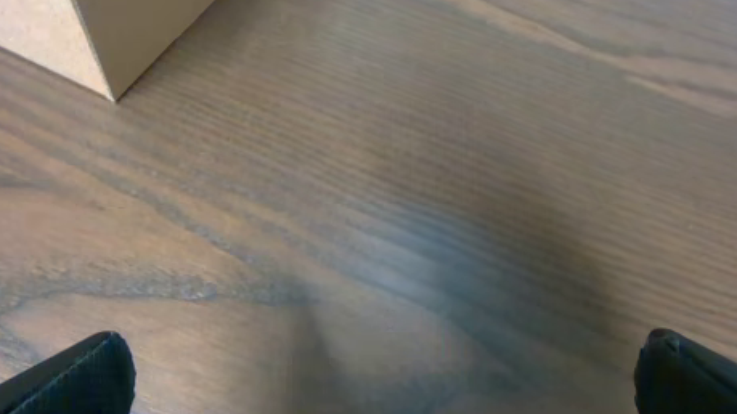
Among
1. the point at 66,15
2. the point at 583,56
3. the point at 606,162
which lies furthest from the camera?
the point at 583,56

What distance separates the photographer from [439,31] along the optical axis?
10.89 inches

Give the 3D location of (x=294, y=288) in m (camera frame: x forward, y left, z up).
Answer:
(0.199, 0.028, -0.030)

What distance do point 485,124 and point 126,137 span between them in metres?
0.162

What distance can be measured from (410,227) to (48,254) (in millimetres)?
136

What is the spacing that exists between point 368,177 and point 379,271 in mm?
43

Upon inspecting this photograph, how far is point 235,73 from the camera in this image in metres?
0.241

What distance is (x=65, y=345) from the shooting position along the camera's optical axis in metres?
0.177

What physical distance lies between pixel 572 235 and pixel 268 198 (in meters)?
0.132

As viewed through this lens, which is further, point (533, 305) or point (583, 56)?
point (583, 56)

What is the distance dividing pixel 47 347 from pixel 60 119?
0.309ft

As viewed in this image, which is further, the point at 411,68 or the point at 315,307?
the point at 411,68

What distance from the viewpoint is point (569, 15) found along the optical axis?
0.986ft

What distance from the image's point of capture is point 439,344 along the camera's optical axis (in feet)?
0.647

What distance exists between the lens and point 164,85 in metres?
0.232

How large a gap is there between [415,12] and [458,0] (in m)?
0.030

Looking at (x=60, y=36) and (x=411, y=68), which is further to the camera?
(x=411, y=68)

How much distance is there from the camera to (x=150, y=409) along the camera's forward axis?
17.2 cm

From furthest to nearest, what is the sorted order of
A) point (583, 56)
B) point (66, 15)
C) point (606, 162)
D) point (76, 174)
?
point (583, 56) > point (606, 162) > point (76, 174) > point (66, 15)

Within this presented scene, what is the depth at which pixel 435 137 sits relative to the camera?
242mm

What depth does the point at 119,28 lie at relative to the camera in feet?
0.666

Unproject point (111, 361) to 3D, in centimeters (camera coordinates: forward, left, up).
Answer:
(9.4, 4.5, -2.7)

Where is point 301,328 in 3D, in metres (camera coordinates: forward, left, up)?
(0.192, 0.024, -0.044)
